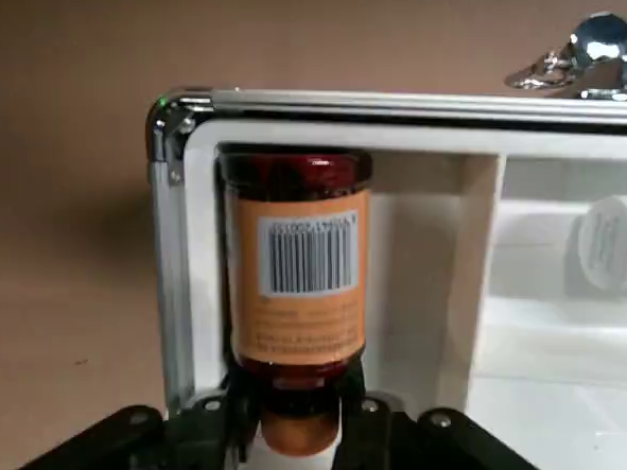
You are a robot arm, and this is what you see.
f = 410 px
Tell me the distance from the camera to the spot at pixel 481,359. Roughly 13.9 cm.
I'd like the distance from the camera to the spot at pixel 79,372. Roughly 27.3 cm.
At what distance from the camera does the spot at pixel 98,277 appear? Roughly 25.5 cm.
Report the depth value at the spot at pixel 405,386. Roughly 16.2 cm.
Work out how far the spot at pixel 59,372 is from the camera's viewpoint. Roughly 27.4 cm.
